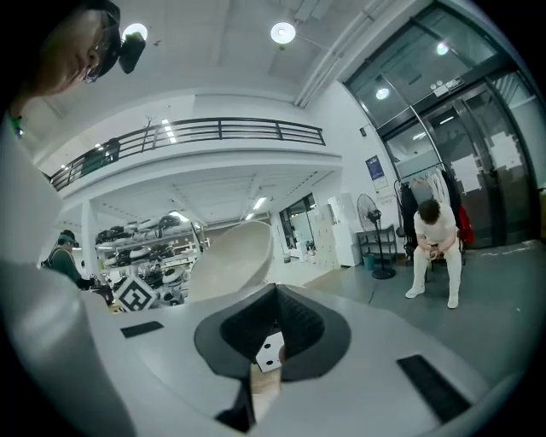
From this vantage point, how far off is point (333,116)?
Options: 1.81 metres | 2.81 metres
2.81 metres
In the actual world, point (363,147) is how far from point (223,221)?
Options: 3.91 metres | 6.32 metres
6.32 metres
Need depth of point (252,177) from the camera.
Options: 6.77 metres | 3.22 metres
3.22 metres
Estimate the real-world distance between point (333,116) and point (201,144).
Options: 3.40 metres | 14.60 metres | 7.05 metres | 1.64 metres
3.40 metres
